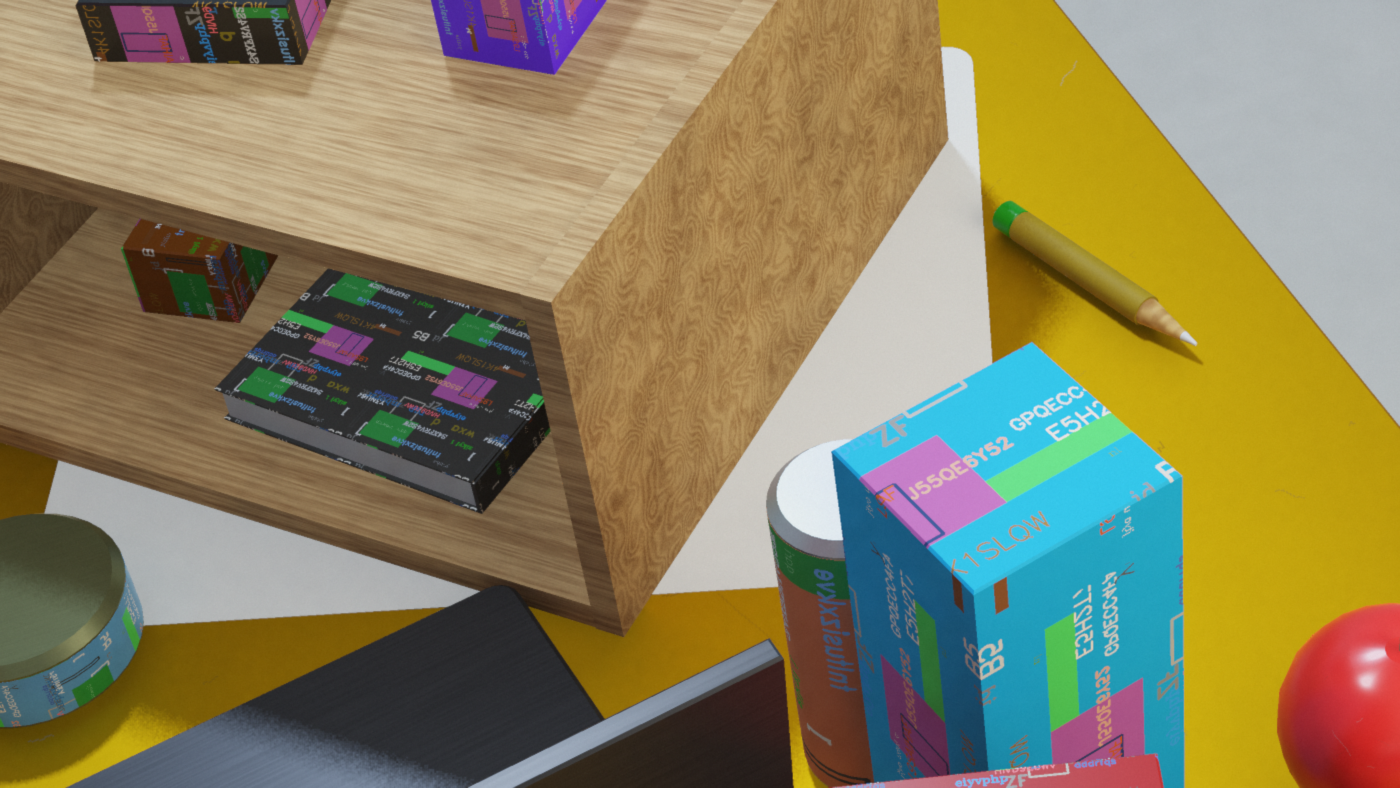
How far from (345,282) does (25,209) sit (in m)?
0.151

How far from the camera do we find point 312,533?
1116mm

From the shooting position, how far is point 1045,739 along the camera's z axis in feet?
2.819

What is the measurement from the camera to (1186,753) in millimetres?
992

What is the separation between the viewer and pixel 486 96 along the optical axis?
3.375 ft

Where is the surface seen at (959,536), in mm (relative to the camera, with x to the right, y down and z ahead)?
(74, 41, 812)

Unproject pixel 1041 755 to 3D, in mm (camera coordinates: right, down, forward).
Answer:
(104, 110, 863)

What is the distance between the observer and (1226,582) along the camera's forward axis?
41.15 inches

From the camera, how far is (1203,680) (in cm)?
101.4

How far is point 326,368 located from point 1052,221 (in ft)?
1.020

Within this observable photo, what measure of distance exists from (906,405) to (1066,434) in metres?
0.296

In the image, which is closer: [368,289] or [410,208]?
[410,208]

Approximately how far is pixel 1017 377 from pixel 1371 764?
0.595ft

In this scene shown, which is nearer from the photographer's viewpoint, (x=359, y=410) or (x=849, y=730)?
(x=849, y=730)

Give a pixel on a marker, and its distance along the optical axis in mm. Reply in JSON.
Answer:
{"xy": [1086, 270], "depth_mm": 1157}

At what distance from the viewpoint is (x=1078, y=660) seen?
0.845m

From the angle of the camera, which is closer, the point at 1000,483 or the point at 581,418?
the point at 1000,483

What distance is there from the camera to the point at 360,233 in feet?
3.222
